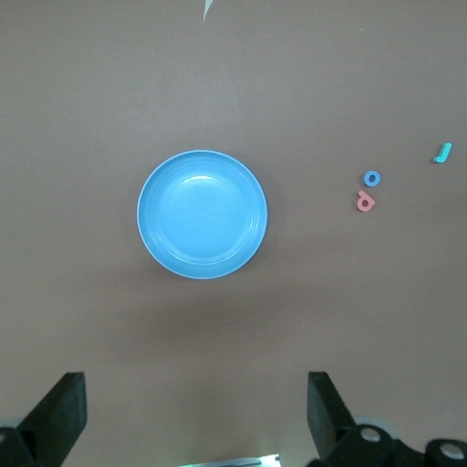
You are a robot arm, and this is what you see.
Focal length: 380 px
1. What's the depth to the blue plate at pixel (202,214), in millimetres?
Around 590 millimetres.
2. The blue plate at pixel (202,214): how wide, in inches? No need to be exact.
It's about 8 inches across.
